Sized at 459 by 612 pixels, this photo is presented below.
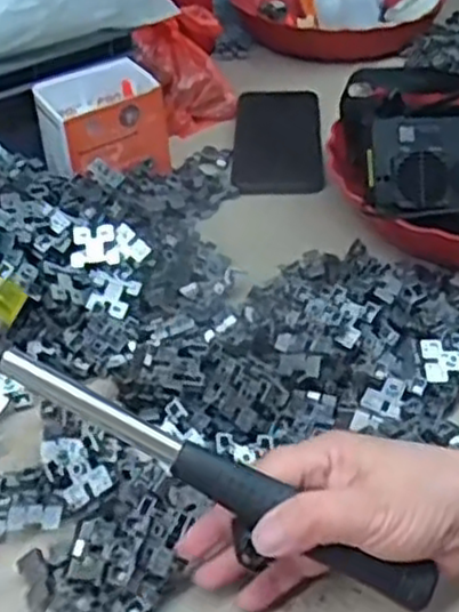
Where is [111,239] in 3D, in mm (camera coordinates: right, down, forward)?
(-83, -47, 578)

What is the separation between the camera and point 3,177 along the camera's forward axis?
58.2 cm

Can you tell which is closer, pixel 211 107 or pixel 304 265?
pixel 304 265

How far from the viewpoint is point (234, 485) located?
0.375m

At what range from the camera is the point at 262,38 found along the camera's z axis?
895 mm

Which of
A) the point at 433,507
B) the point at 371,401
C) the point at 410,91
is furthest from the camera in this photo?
the point at 410,91

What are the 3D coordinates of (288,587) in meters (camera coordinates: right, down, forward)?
(0.029, 0.137, 0.408)

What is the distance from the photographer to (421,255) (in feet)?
1.939

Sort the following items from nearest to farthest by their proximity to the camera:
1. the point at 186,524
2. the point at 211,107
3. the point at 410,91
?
1. the point at 186,524
2. the point at 410,91
3. the point at 211,107

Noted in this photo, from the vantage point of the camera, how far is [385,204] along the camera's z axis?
1.899 ft

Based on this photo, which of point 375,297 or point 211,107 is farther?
point 211,107

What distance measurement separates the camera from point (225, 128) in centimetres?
76.7

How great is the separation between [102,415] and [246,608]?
0.397 ft

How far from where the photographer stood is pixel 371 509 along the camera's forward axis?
0.359 meters

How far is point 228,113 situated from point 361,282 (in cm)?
31.7

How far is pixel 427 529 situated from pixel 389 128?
1.064 ft

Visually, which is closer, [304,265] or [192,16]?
[304,265]

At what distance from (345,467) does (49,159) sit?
0.409 m

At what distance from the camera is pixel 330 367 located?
0.492m

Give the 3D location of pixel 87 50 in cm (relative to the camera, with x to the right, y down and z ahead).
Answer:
(-11.7, -20.9, 66.3)

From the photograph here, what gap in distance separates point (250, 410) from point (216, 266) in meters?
0.165

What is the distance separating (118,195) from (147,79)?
0.369 feet

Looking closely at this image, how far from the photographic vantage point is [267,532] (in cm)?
36.5
